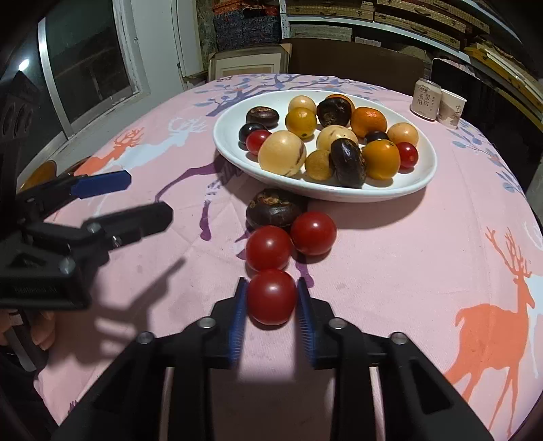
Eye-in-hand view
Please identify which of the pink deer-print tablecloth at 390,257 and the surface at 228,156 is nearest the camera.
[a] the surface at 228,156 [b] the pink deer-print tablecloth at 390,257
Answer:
b
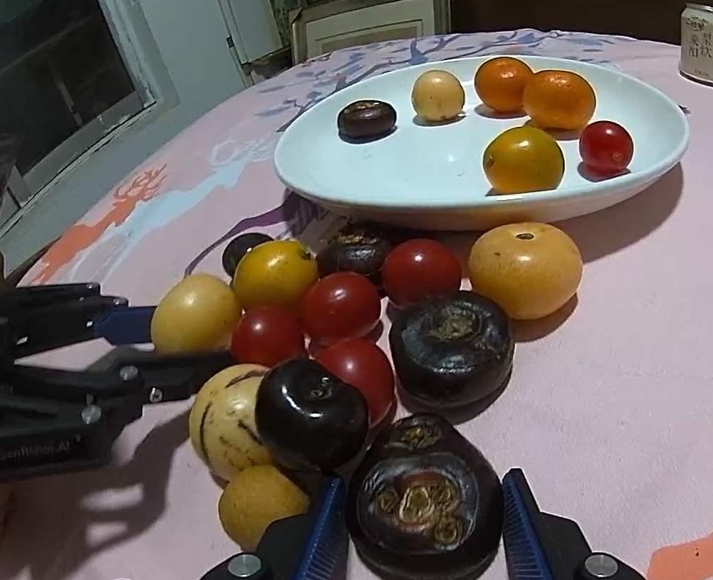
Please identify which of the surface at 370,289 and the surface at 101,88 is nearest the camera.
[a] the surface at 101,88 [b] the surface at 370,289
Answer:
b
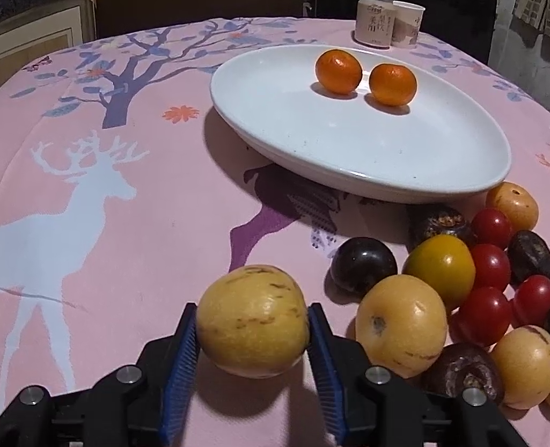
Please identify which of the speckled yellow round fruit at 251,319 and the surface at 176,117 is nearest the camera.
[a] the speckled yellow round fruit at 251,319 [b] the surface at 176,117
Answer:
a
